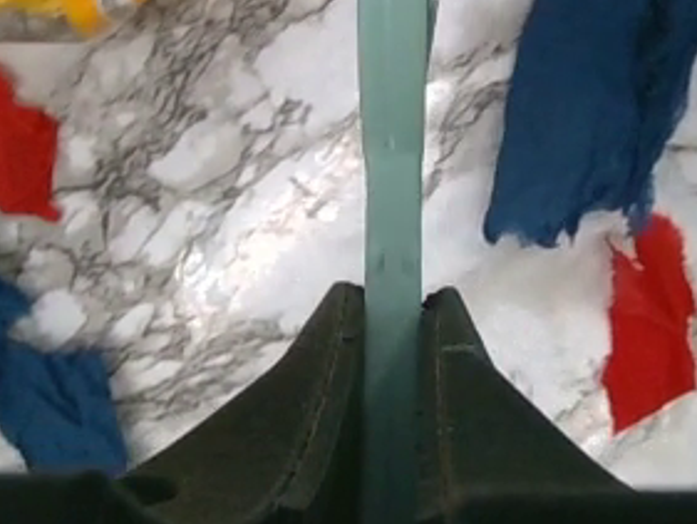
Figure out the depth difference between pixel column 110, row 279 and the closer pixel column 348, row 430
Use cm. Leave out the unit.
32.0
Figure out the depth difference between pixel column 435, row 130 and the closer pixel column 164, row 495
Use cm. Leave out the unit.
30.5
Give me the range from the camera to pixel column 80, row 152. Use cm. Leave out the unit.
40.2
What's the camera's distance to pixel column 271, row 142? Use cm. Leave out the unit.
38.9
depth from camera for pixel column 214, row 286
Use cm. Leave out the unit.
40.4
